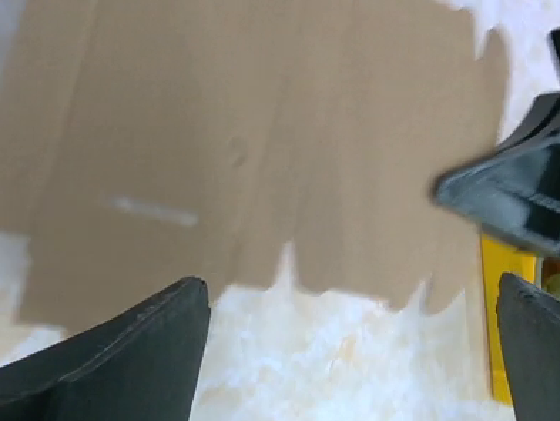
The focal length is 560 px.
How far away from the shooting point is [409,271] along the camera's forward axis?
1.491 ft

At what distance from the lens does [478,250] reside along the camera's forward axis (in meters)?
0.522

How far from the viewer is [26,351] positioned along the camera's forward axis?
27.3 cm

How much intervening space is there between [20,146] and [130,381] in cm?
20.7

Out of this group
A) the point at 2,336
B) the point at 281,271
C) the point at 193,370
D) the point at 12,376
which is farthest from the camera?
the point at 281,271

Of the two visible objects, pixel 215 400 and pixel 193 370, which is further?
pixel 215 400

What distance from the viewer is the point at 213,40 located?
13.57 inches

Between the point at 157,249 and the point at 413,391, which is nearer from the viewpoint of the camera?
the point at 157,249

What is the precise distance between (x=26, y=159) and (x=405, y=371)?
0.319 metres

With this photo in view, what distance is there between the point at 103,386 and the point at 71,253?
0.687 feet

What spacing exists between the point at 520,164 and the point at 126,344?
25.4cm

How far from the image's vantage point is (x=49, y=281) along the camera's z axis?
281 mm

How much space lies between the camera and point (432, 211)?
47.9 cm

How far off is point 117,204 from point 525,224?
0.721ft

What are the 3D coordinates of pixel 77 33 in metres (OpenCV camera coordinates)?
(-0.101, -0.089, 0.295)

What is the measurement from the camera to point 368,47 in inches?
17.15

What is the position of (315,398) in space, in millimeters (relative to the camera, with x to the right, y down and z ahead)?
(25, 130, 383)

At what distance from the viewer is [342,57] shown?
416mm

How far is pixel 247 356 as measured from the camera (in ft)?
1.148

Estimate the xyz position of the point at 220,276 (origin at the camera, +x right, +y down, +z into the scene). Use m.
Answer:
(-0.035, 0.039, 0.341)

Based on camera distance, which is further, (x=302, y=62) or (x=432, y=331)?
(x=432, y=331)

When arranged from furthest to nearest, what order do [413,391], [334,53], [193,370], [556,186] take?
1. [413,391]
2. [334,53]
3. [556,186]
4. [193,370]

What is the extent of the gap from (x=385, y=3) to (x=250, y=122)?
7.07 inches
